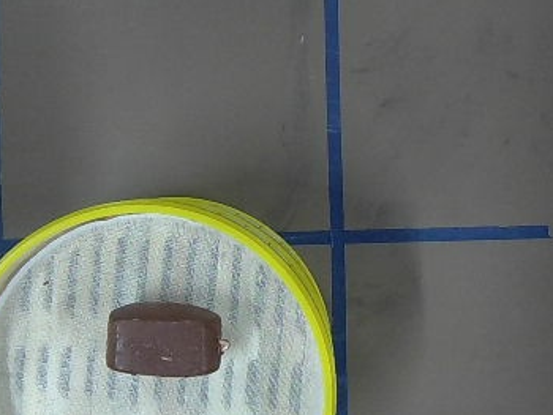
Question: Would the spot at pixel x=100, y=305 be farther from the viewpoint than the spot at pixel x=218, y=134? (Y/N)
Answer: N.

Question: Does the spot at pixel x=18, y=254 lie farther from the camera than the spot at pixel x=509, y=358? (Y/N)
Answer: N.

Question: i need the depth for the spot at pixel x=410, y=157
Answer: The z-distance from the camera to the spot at pixel x=410, y=157 is 52.1 centimeters.

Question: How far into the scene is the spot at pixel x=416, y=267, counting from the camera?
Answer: By my estimate, the spot at pixel x=416, y=267 is 52.2 centimeters from the camera.

